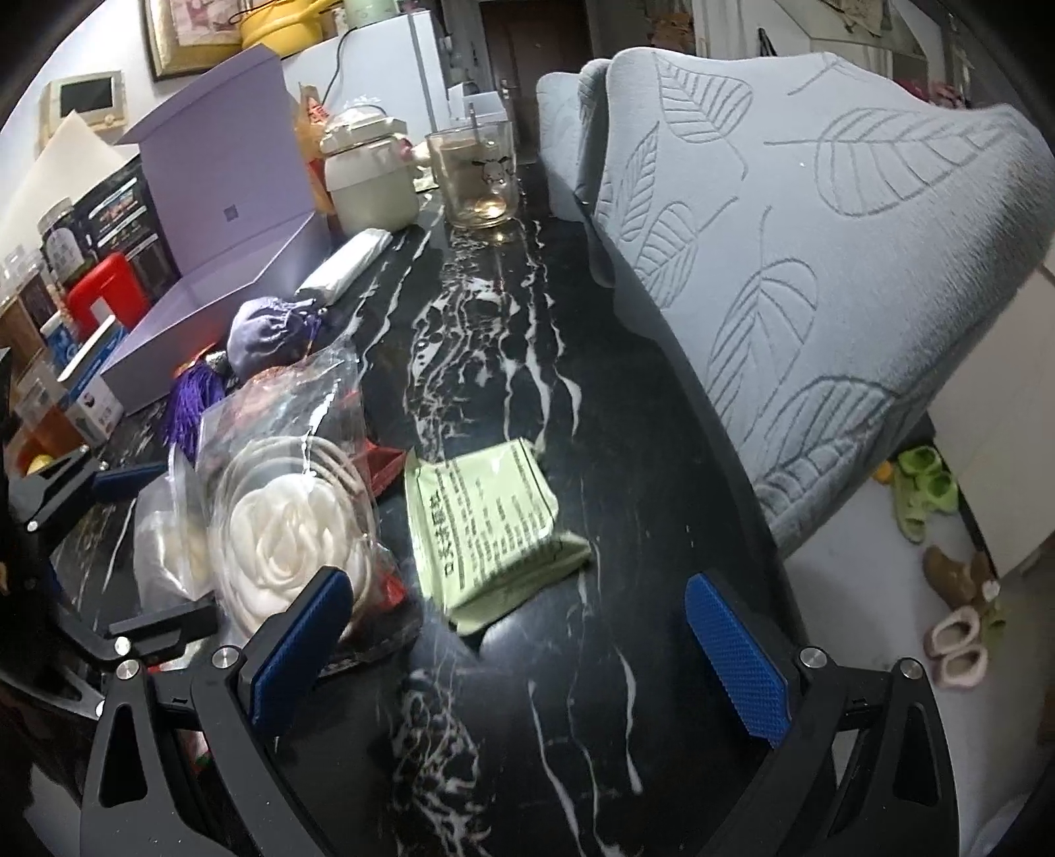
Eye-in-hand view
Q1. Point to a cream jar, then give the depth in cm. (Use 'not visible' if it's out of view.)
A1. (370, 178), 33.8 cm

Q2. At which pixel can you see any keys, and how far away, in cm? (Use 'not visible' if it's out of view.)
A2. not visible

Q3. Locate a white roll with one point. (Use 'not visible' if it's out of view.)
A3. (343, 264)

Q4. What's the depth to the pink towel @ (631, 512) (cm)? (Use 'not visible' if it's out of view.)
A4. not visible

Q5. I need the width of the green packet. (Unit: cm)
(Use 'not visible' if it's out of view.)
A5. About 5.1 cm

